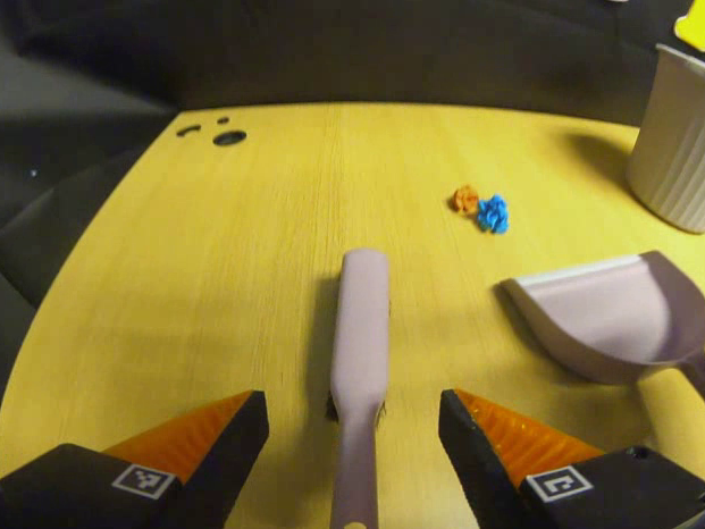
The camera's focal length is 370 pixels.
the matching dustpan seen at <621, 319> distance from viewpoint (cm): 25.3
the yellow wooden desktop seen at <237, 273> distance from viewpoint (cm): 30.1
pixel <105, 16> distance from viewpoint (cm): 32.6
the pale lilac small broom seen at <359, 375> distance from viewpoint (cm): 17.7
pixel <369, 358> distance from viewpoint (cm): 18.5
pixel <94, 385> distance from viewpoint (cm): 21.6
viewer distance to pixel <219, 394> (cm): 22.4
camera-to-pixel <630, 316> distance (cm): 25.4
